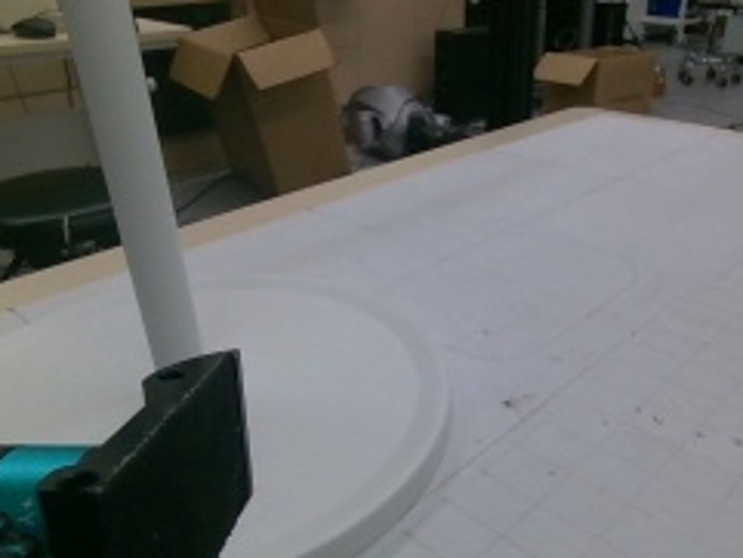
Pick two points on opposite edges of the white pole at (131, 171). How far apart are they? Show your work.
Real size ≈ 1.8 cm
Edges: (107, 178), (164, 164)
Apparent size = √((164 − 107)² + (178 − 164)²) = 59 px
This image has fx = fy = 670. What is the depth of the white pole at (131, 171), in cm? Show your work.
Depth = focal length × real size ÷ apparent size = 670 × 1.8 ÷ 59 = 20.4 cm
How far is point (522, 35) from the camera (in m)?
1.77
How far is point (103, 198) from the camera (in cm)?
111.9
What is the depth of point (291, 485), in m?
0.22
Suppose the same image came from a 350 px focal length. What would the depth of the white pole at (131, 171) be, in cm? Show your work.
Depth = focal length × real size ÷ apparent size = 350 × 1.8 ÷ 59 = 10.7 cm
